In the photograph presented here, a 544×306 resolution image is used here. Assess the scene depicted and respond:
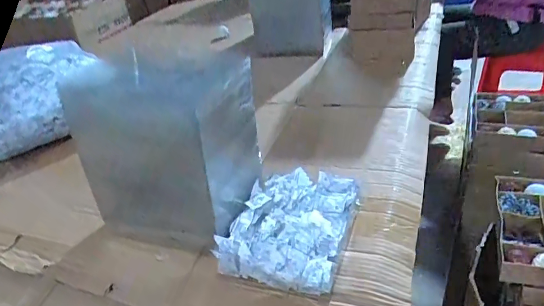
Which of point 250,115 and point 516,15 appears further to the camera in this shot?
point 516,15

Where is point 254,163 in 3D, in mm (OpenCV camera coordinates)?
(-28, 17, 694)

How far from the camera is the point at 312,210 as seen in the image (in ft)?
2.146

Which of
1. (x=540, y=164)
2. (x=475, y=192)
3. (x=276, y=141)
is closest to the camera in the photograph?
(x=540, y=164)

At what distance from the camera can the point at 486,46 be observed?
1502 millimetres

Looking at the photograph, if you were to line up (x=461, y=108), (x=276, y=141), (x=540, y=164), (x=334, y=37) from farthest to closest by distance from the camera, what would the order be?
(x=461, y=108) > (x=334, y=37) > (x=276, y=141) > (x=540, y=164)

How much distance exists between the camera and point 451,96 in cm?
196.1

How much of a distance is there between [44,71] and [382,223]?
76.8cm

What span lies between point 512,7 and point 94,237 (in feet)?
4.395

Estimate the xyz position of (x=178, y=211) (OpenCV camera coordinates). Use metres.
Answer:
(-0.136, 0.085, 0.633)

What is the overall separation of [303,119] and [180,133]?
1.725ft

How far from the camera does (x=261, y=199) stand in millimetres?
638

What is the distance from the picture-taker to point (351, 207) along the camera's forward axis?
2.131ft

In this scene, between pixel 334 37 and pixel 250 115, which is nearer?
pixel 250 115

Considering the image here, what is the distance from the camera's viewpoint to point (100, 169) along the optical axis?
0.635 metres

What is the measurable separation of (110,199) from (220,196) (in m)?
0.168

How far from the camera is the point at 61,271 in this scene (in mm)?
634

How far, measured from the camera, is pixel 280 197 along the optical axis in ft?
2.212

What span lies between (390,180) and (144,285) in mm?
421

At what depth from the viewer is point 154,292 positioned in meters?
0.597

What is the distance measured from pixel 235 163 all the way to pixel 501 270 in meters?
0.414

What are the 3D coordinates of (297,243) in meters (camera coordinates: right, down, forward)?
(0.035, 0.123, 0.592)

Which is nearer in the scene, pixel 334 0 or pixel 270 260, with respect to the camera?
pixel 270 260
